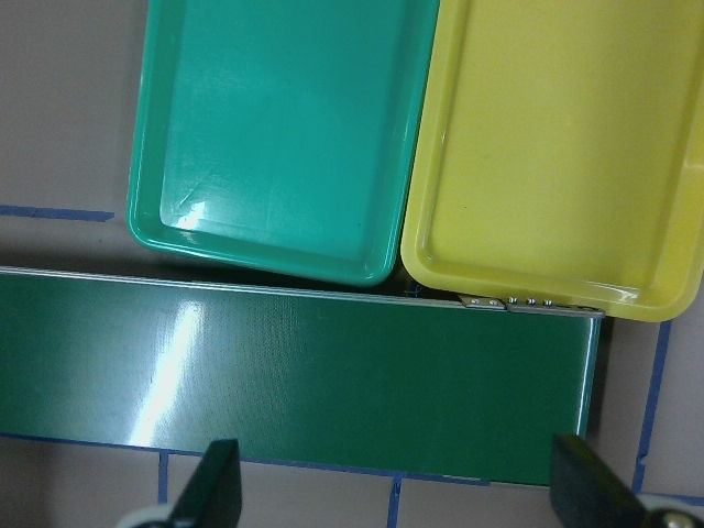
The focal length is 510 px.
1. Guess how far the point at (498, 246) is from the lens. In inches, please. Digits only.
18.9
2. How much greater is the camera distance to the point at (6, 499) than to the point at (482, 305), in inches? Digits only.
5.3
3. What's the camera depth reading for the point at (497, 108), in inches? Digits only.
18.2
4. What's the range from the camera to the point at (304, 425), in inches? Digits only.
17.5
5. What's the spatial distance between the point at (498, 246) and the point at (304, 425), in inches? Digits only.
9.4
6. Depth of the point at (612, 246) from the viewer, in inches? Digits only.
18.6
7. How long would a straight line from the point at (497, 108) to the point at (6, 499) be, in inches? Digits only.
25.8
